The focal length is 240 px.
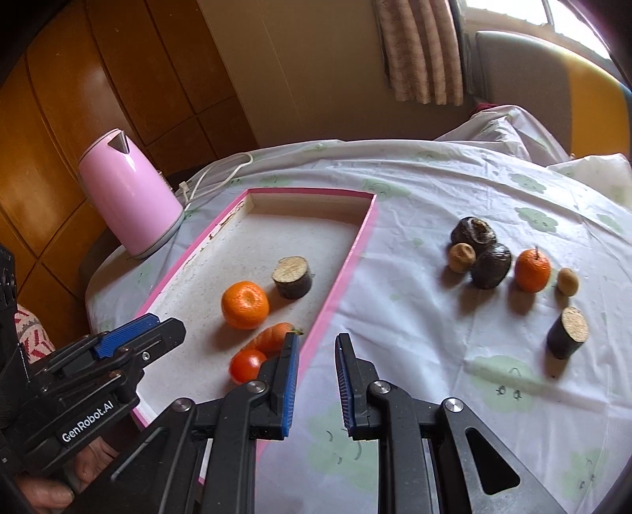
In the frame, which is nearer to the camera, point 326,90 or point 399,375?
point 399,375

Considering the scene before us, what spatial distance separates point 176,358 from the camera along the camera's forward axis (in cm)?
20.1

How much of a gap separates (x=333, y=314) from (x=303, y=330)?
0.027 m

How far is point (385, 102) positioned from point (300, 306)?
4.014ft

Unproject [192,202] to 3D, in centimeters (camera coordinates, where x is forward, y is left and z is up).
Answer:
(45.7, 26.1, 15.8)

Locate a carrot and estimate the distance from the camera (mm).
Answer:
(271, 338), 173 mm

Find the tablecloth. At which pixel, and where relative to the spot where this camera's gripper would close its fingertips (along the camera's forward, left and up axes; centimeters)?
[435,316], offset (4.4, -9.4, 0.4)

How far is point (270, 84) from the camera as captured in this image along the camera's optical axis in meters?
1.150

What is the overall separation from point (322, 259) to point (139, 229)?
0.336 metres

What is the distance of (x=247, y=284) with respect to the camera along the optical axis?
19.5 cm

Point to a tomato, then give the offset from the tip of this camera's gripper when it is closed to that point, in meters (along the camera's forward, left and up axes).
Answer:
(247, 366), offset (0.027, 0.047, -0.026)

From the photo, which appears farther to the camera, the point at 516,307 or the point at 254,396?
the point at 516,307

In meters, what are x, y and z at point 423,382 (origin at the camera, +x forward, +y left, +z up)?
(0.143, -0.075, -0.073)

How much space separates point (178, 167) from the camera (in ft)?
3.643

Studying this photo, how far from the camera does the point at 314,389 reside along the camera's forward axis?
0.525 feet

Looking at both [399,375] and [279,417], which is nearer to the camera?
[279,417]

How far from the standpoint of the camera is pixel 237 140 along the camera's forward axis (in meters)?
1.434

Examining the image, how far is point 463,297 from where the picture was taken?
0.176 meters

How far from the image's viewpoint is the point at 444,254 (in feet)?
0.686

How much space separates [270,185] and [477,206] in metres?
0.313
